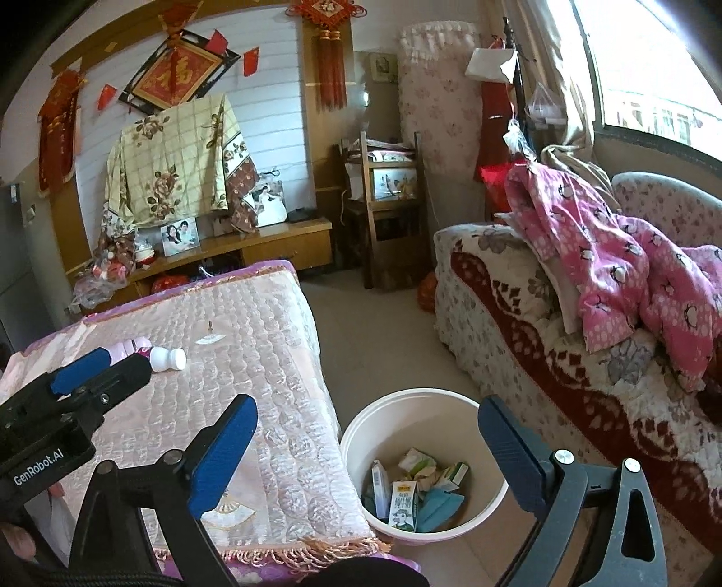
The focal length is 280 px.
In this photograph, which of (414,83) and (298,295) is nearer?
(298,295)

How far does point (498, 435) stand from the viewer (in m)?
0.089

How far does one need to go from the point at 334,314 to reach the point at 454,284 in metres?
0.726

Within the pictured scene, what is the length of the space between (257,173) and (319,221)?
1.763ft

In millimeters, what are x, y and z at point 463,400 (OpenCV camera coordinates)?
(172, 136, 443)

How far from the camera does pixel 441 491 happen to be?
47.0 centimetres

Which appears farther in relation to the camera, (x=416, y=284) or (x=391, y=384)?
(x=416, y=284)

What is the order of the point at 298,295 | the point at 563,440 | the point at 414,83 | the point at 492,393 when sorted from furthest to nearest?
the point at 414,83 → the point at 492,393 → the point at 298,295 → the point at 563,440

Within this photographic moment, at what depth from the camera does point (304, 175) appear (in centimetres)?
164.7

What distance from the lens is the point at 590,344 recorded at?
1.422 feet

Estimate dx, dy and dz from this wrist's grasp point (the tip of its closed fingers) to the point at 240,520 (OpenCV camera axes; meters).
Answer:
(-0.130, 0.172, 0.086)

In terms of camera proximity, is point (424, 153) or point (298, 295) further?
point (424, 153)

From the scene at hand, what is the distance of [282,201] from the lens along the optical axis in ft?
5.430

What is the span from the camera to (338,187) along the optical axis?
5.665 feet

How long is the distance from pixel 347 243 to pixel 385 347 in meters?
0.918

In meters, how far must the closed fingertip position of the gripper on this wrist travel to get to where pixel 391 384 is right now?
0.907

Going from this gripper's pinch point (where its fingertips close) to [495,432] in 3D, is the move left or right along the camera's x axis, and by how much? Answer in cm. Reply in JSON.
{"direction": "right", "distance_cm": 4.9}

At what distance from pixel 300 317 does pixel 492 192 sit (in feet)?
2.673

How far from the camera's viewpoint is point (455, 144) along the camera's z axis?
4.411 feet

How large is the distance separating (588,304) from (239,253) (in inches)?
63.89

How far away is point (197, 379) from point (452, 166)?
5.410ft

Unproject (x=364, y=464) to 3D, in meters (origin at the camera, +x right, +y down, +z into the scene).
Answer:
(0.003, 0.277, 0.491)

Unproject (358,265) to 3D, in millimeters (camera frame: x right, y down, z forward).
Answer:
(-30, -388, 1920)

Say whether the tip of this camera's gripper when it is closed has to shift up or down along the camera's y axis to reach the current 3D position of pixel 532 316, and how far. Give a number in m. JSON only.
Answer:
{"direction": "up", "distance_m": 0.048}

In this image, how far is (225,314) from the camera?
1.990 ft

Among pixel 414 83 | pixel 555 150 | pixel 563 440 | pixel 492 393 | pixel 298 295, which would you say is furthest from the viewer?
pixel 414 83

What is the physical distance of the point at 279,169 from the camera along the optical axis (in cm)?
156.5
